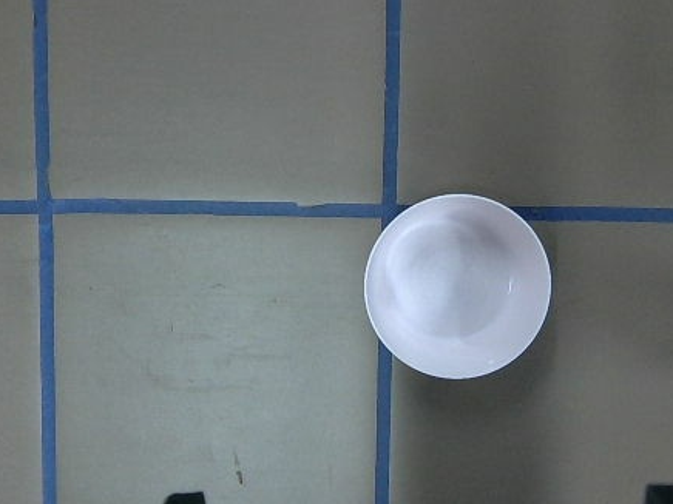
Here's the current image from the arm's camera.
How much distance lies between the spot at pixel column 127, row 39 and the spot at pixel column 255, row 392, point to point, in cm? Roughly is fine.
Taking depth into account, the spot at pixel column 127, row 39 and the spot at pixel column 255, row 392 are 26 cm apart.

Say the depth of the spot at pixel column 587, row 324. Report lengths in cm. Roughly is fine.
From the viewpoint of this photo, the spot at pixel column 587, row 324 is 50 cm away.

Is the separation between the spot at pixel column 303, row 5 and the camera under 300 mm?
No

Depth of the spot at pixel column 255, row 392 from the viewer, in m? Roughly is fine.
The spot at pixel column 255, row 392 sits 0.51 m from the camera.

